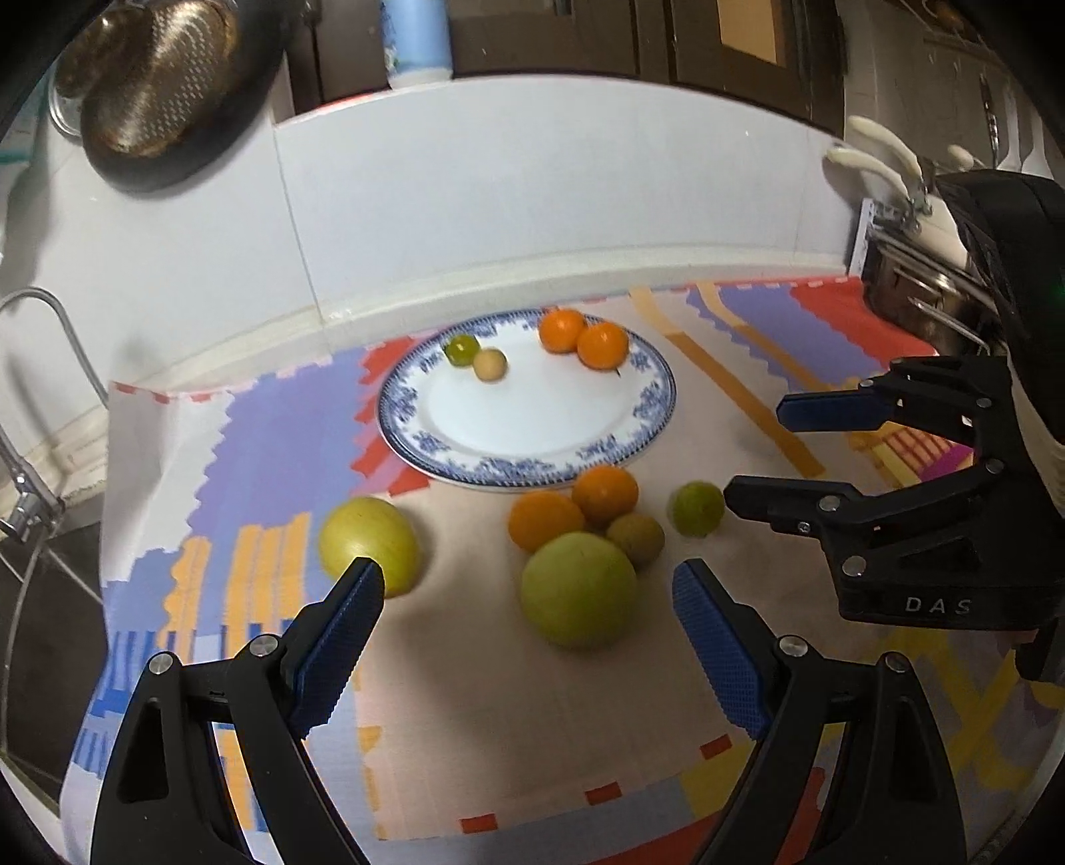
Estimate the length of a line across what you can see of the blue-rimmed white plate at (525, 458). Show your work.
Real size ≈ 21.4 cm
Edge pixels: (379, 415), (675, 383)
Size in the image = √((675 − 379)² + (415 − 383)²) = 298 px
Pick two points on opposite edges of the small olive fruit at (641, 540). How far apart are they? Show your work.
Real size ≈ 2.7 cm
Edge pixels: (619, 517), (658, 557)
Size in the image = √((658 − 619)² + (557 − 517)²) = 56 px
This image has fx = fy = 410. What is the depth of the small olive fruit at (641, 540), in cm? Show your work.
Distance from the camera = focal length × real size ÷ size in the image = 410 × 2.7 ÷ 56 = 19.8 cm
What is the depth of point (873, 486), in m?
0.21
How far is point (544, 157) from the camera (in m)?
0.30
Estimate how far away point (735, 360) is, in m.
0.32
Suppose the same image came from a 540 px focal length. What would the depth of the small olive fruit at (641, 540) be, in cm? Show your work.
Distance from the camera = focal length × real size ÷ size in the image = 540 × 2.7 ÷ 56 = 26.0 cm
